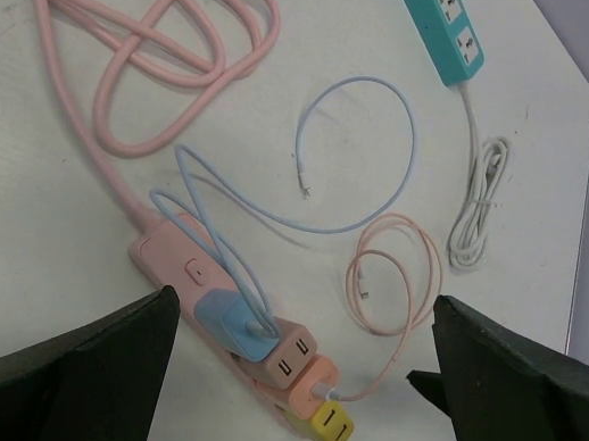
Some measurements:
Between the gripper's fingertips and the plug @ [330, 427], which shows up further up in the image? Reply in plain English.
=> The gripper's fingertips are further up in the image.
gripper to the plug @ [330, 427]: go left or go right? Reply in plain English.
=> My answer: right.
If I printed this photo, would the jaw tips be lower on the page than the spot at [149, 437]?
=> No.
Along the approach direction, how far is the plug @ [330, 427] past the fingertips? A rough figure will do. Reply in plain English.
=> 2 cm from the fingertips.
